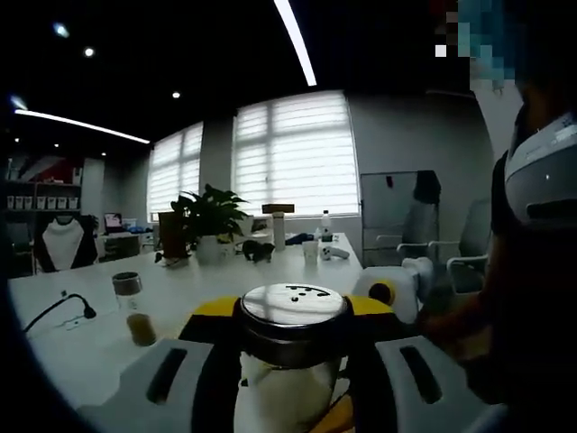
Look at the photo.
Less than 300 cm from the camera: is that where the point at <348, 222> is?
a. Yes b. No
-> a
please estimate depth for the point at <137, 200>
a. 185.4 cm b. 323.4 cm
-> b
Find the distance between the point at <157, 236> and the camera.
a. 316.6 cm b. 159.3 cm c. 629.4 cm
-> b
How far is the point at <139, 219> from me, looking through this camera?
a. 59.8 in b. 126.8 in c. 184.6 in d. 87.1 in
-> b
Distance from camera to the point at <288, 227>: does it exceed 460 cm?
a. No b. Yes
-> a
